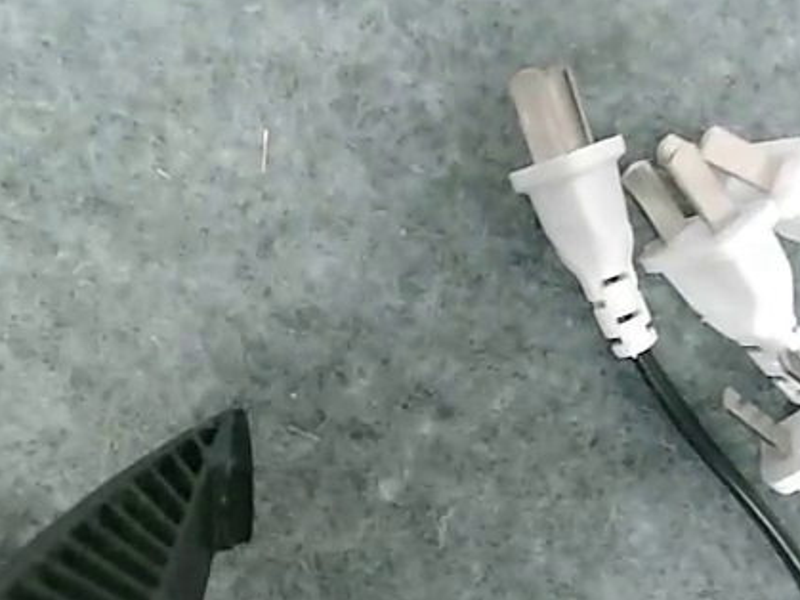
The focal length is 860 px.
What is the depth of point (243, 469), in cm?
12.2
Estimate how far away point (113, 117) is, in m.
0.158
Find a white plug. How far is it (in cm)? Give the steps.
Location: (724, 258)
Endpoints: (696, 310), (774, 223)
Size in the image = √((774 - 696)² + (310 - 223)²) = 117 px
Physical size ≈ 2.1 cm
Distance = focal length · physical size / size in the image = 860 · 2.1 / 117 = 15.4 cm
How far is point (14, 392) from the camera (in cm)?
14.6
